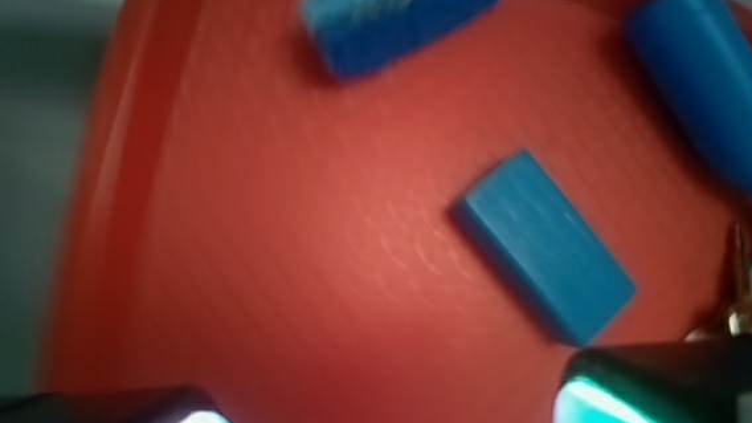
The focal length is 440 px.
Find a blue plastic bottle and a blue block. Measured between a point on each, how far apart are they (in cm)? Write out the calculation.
Blue plastic bottle: pixel (722, 81), depth ≈ 14.6 cm
Blue block: pixel (546, 244), depth ≈ 13.9 cm
Difference in the image plane ≈ 9.0 cm
Depth difference = 14.6 - 13.9 = 0.7 cm
Distance = √(difference in the image plane² + depth difference²) = √(9.0² + 0.7²) = 9.0 cm
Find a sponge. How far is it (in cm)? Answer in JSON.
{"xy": [403, 0], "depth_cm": 13.0}
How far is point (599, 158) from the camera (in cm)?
16.2
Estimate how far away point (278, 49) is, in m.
0.146
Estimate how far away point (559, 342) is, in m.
0.150
